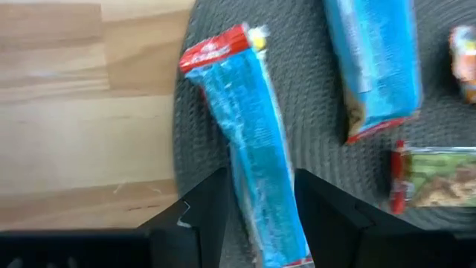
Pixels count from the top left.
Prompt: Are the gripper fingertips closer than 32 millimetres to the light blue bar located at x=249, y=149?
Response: yes

